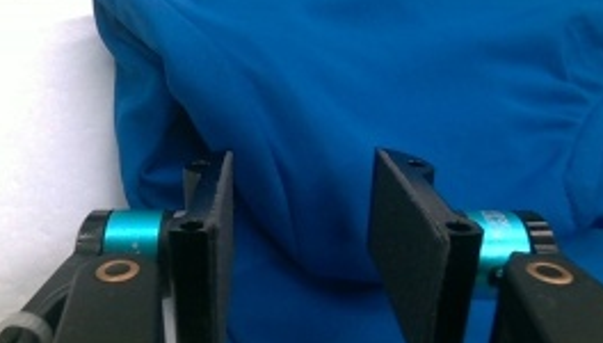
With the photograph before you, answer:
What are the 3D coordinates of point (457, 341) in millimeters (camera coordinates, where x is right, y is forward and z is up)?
(24, 78, -26)

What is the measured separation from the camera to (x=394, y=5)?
6.85 inches

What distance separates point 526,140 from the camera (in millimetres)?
157

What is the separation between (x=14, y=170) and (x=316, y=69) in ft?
0.271

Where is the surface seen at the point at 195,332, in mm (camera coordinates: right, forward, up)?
(-17, 75, -25)

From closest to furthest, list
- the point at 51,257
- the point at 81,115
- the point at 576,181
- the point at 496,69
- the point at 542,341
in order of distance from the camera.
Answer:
the point at 542,341, the point at 51,257, the point at 81,115, the point at 576,181, the point at 496,69

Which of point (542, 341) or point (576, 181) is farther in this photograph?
point (576, 181)

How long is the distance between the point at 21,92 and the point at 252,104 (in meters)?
0.062

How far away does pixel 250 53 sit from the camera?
12.9 cm

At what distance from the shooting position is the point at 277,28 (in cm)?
14.7

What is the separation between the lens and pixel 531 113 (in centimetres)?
16.4

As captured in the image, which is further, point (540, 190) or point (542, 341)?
point (540, 190)

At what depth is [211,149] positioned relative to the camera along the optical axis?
11.1 cm

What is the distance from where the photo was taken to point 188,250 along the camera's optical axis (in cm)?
7.2

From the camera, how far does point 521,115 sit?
0.533ft

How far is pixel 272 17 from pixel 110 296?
0.357 ft

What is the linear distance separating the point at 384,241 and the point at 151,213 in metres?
0.044

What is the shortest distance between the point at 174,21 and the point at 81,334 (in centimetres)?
8.3

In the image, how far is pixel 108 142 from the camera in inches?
4.73

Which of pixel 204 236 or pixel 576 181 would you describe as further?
pixel 576 181

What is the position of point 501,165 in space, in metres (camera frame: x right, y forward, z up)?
(0.057, 0.147, 0.001)

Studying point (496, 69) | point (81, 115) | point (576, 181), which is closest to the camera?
point (81, 115)

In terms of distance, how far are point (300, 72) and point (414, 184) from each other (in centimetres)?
5.8
